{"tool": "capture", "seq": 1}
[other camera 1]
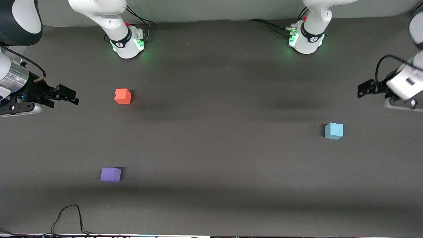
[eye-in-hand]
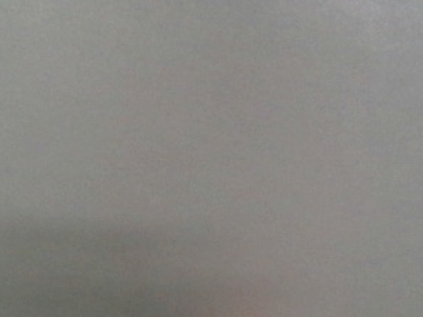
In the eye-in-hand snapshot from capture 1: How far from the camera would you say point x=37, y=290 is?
57 centimetres

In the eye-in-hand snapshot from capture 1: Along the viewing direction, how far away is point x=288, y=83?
52 centimetres

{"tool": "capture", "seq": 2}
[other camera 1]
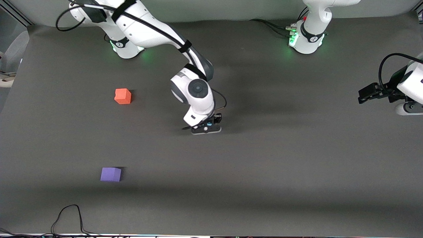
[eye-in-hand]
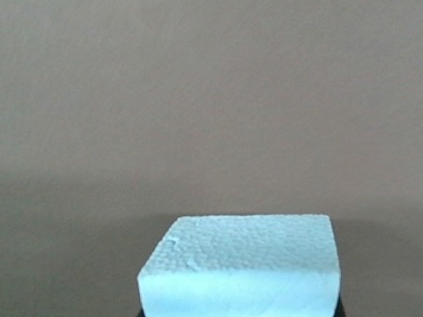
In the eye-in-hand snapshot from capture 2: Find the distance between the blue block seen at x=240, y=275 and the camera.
13 centimetres

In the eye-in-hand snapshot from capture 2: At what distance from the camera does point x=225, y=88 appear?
21 centimetres

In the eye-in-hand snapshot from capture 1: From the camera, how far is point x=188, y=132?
53 centimetres

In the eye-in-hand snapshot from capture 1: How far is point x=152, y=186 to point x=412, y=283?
27 centimetres

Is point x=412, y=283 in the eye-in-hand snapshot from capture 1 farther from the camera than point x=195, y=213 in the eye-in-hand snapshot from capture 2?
Yes

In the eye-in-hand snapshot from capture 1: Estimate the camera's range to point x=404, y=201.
52 centimetres

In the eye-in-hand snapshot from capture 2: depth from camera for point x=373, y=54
20 centimetres

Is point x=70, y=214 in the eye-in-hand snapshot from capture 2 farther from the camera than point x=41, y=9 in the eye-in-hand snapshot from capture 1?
No

